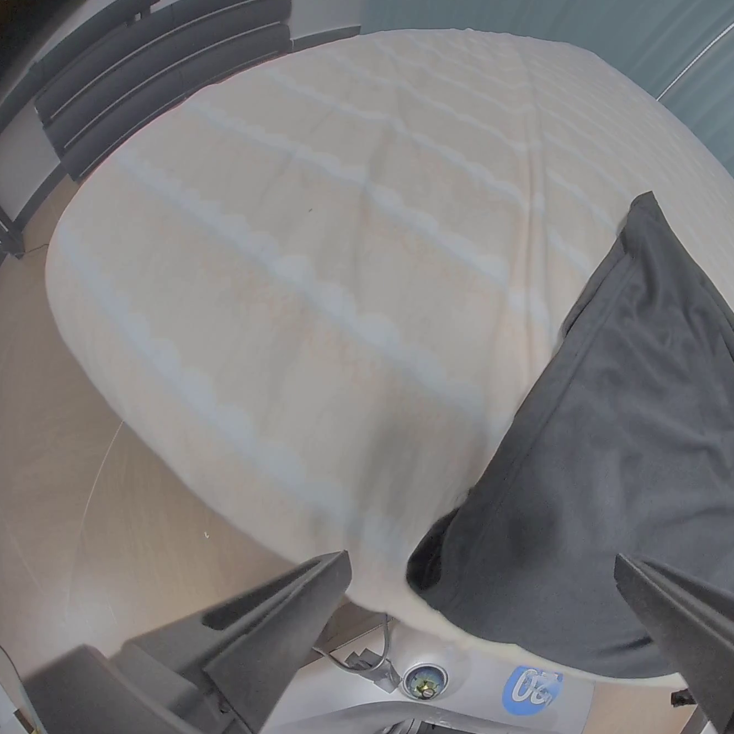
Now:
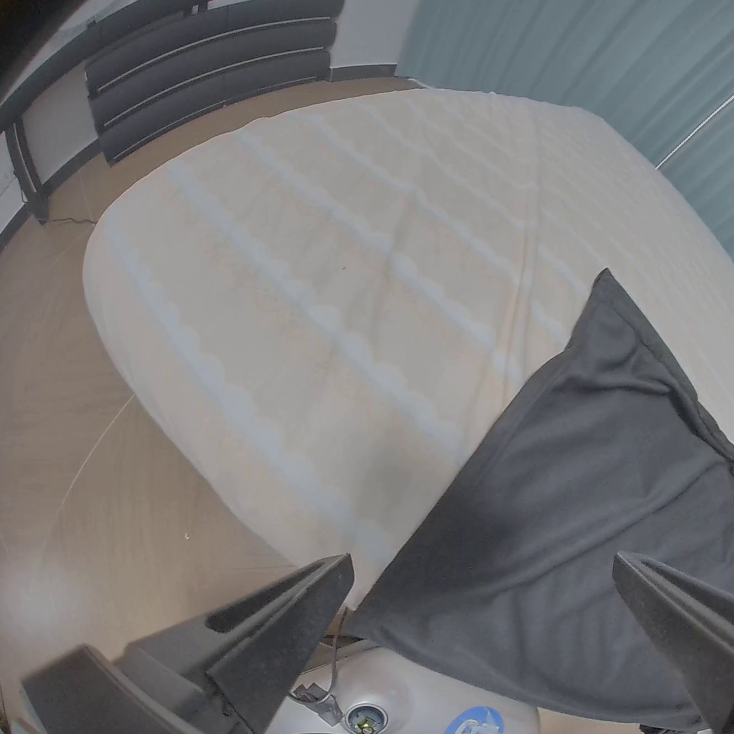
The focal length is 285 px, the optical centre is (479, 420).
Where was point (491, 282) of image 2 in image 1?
[495, 208]
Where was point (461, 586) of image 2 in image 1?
[496, 582]
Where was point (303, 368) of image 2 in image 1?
[271, 334]
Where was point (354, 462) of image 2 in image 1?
[345, 443]
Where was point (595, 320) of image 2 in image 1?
[623, 247]
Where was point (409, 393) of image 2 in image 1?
[407, 347]
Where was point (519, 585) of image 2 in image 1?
[565, 572]
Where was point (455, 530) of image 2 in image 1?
[483, 515]
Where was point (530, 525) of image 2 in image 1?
[573, 498]
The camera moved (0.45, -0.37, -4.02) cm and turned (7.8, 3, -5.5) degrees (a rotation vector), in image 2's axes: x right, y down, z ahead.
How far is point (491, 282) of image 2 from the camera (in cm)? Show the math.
In image 1: (495, 208)
Lens distortion: too large to triangulate
Depth by eye ≈ 22.9 cm
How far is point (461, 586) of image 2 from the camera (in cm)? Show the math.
In image 1: (496, 582)
Lens distortion: too large to triangulate
Depth by eye ≈ 15.7 cm
